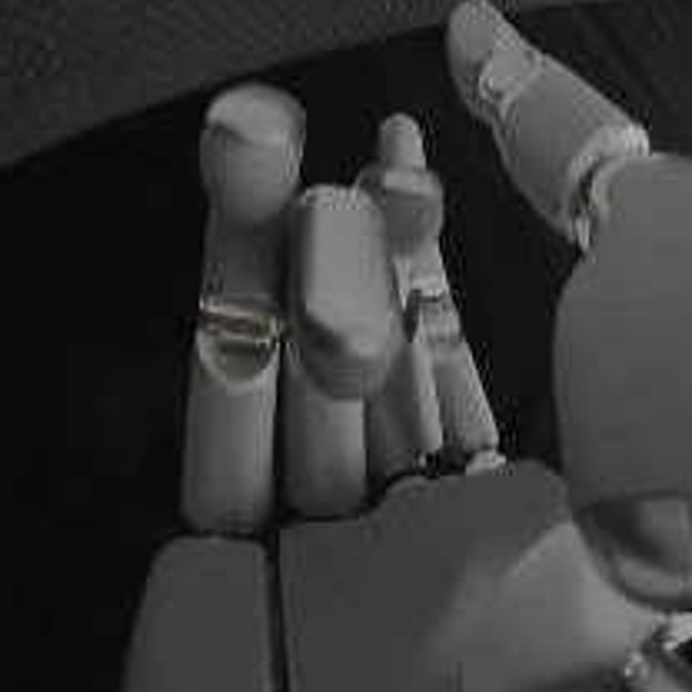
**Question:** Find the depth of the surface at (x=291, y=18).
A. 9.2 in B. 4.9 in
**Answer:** A. 9.2 in

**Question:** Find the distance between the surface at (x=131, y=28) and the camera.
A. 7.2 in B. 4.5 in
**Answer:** A. 7.2 in

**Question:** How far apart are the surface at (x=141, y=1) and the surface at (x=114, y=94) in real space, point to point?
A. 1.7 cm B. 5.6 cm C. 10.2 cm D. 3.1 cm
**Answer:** B. 5.6 cm

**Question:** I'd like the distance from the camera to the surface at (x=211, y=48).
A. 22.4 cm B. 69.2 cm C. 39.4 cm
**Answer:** A. 22.4 cm

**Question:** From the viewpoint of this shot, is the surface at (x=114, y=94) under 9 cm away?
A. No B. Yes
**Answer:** A. No

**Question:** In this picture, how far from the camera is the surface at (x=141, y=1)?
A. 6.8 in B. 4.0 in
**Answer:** A. 6.8 in

